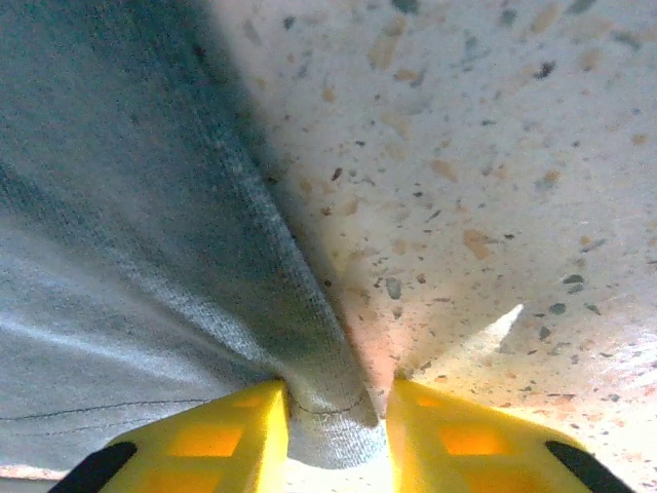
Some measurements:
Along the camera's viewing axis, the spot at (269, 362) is 0.083 m out.
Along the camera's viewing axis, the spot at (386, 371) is 0.087 m out.
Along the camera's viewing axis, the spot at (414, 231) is 0.061 m out.
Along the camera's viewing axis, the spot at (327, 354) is 0.080 m out.
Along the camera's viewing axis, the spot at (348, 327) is 0.079 m out.
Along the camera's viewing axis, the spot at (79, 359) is 0.099 m out.
